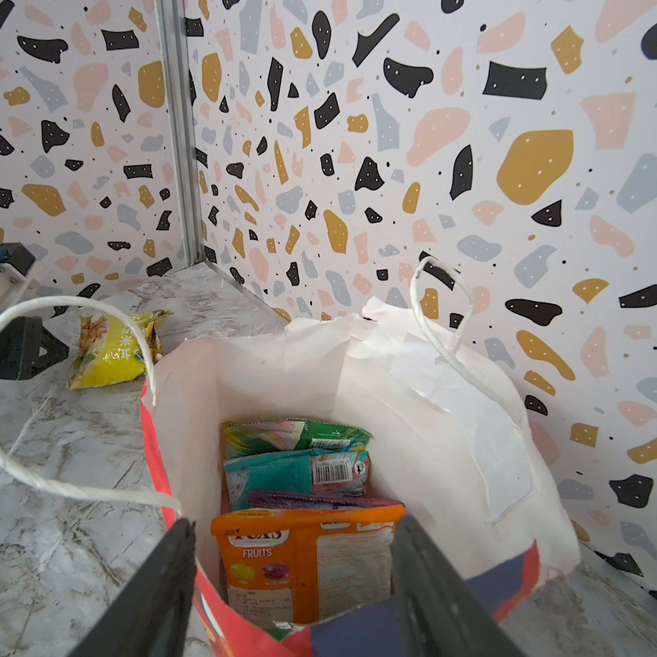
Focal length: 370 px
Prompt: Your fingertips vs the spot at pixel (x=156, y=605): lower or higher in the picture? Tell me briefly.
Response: In the picture, the fingertips appear higher than the spot at pixel (x=156, y=605).

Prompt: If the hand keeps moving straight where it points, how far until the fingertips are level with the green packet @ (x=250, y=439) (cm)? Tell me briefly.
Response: It's 18.8 centimetres.

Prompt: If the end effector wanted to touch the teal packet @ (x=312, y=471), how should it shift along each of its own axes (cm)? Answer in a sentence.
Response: You'd move 1.3 centimetres to the right, 16.5 centimetres down and 17.7 centimetres forward.

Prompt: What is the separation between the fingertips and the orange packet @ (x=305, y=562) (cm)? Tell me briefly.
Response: Distance is 19.1 centimetres.

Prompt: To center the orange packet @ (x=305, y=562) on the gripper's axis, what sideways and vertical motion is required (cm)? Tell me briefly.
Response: Move 0.5 centimetres to the right and 16.4 centimetres down.

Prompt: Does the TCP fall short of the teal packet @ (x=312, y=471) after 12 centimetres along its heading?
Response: yes

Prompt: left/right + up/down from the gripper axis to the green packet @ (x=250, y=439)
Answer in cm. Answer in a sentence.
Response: It's 4.2 centimetres to the left and 14.1 centimetres down in the gripper's frame.

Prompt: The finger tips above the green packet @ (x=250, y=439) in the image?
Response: No.

